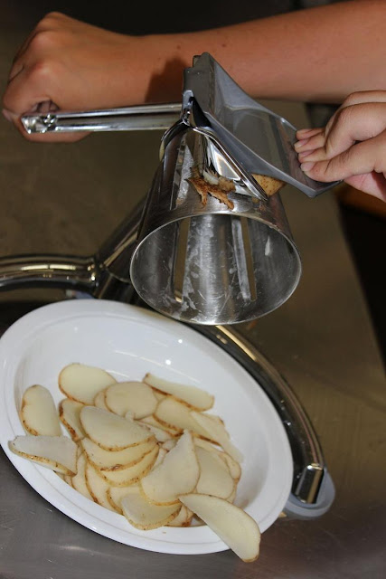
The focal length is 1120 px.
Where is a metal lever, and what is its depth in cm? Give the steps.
Position in the image: (105, 119)
Edges: (23, 125), (179, 114)
Apparent span = √((179 - 23)² + (125 - 114)²) = 156 px
Actual span ≈ 10.1 cm
Depth = focal length × actual span / apparent span = 1120 × 10.1 / 156 = 72.5 cm
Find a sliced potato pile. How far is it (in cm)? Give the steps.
Position in the image: (140, 450)
Edges: (24, 393), (258, 526)
Apparent span = √((258 - 24)² + (526 - 393)²) = 269 px
Actual span ≈ 18.1 cm
Depth = focal length × actual span / apparent span = 1120 × 18.1 / 269 = 75.4 cm
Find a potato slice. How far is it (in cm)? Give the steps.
Position in the image: (227, 524)
Edges: (189, 494), (258, 550)
Apparent span = √((258 - 189)² + (550 - 494)²) = 89 px
Actual span ≈ 5.8 cm
Depth = focal length × actual span / apparent span = 1120 × 5.8 / 89 = 73.0 cm
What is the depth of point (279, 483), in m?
0.785
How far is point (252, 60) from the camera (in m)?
0.963
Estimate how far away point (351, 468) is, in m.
0.879
